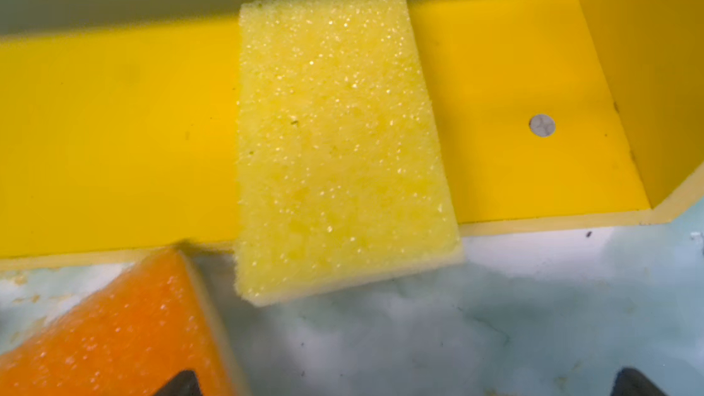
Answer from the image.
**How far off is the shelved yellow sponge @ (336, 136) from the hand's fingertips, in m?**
0.08 m

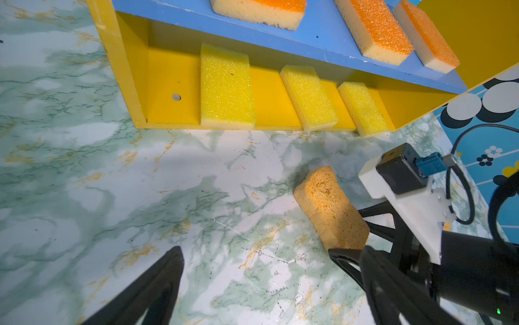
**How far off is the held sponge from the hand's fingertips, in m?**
0.17 m

